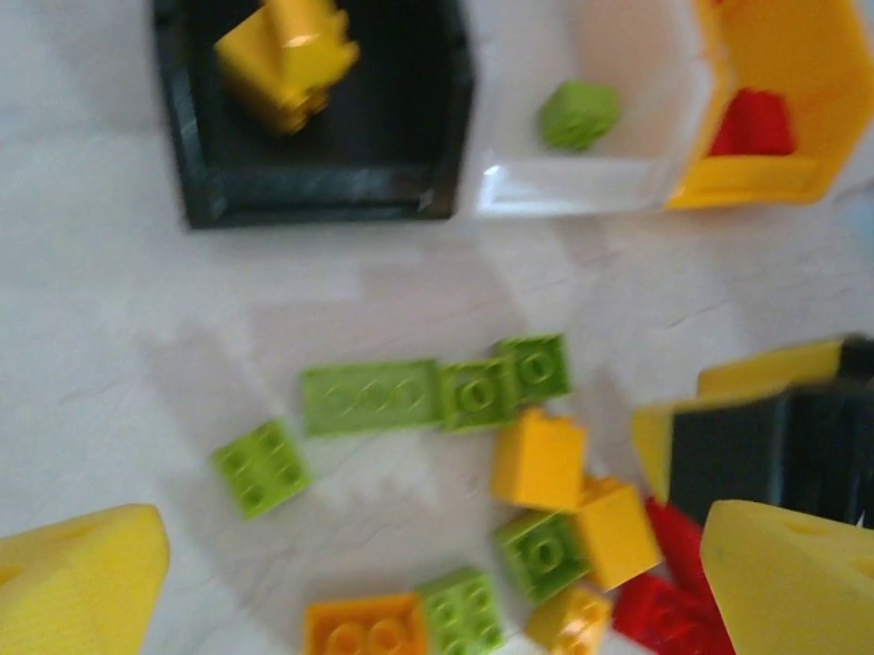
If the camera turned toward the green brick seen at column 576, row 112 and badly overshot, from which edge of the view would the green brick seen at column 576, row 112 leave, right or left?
left
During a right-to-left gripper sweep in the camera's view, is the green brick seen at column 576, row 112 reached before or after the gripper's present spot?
before
